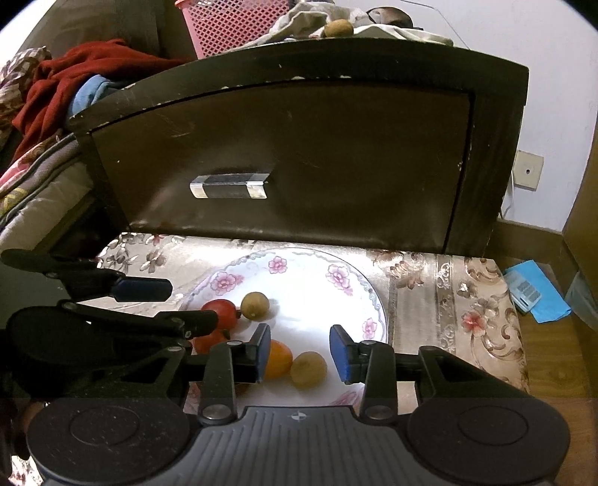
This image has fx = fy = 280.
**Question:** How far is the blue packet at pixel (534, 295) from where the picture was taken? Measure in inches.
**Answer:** 20.0

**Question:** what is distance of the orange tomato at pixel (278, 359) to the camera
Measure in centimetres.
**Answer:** 19.1

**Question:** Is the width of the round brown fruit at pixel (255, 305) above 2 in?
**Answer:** no

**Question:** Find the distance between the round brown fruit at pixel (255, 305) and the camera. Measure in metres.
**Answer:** 0.236

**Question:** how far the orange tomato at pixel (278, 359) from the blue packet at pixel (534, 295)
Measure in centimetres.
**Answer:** 68.6

